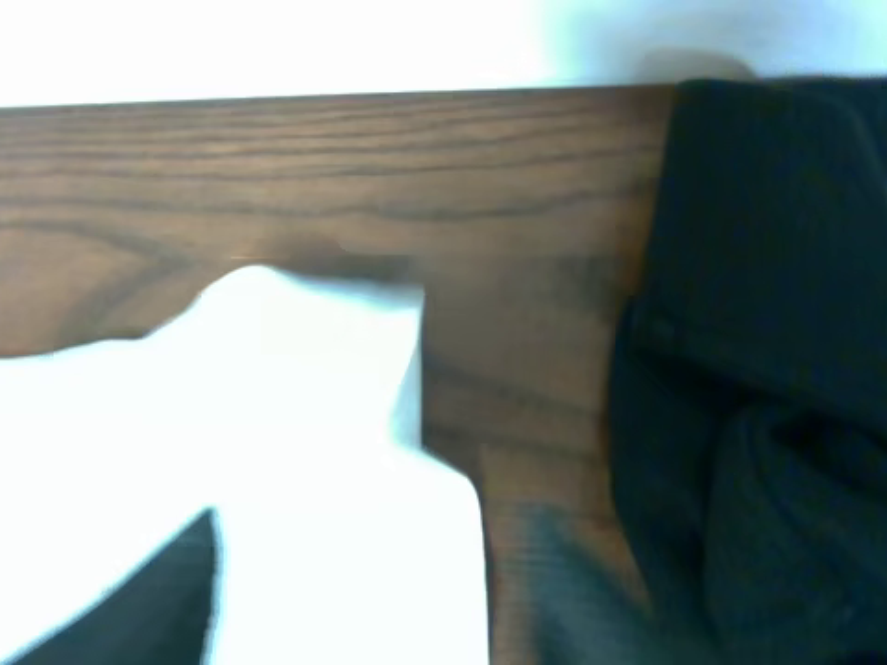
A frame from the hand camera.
Estimate how far the black garment at (791, 379) sits to the left or right of the gripper tips. I need it in millimeters.
=> right by 101
